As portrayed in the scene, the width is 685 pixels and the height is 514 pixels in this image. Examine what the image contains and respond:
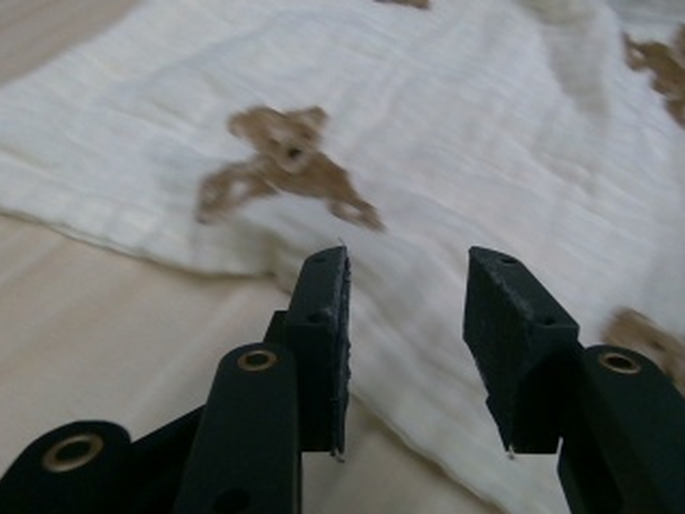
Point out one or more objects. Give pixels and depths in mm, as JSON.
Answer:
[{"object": "hem", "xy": [373, 401], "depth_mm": 140}]

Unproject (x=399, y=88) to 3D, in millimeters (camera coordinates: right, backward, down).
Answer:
(25, -204, -74)

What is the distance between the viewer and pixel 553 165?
0.18 m

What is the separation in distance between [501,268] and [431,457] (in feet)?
0.24

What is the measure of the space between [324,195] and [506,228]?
2.72 inches

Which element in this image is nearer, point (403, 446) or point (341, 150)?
point (403, 446)

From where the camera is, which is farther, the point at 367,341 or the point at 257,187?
the point at 257,187

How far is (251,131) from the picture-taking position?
19.1cm

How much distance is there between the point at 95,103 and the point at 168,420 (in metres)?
0.14

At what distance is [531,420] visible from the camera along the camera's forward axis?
0.07m

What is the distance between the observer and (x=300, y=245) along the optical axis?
0.533 feet

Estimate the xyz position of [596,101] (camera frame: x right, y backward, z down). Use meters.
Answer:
(0.115, -0.203, -0.070)

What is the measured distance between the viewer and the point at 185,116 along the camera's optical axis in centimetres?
19.4

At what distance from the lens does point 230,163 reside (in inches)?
7.19

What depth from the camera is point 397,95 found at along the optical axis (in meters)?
0.20

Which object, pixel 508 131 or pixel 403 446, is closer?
pixel 403 446

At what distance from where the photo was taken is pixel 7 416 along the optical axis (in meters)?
0.14

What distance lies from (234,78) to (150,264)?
94 millimetres
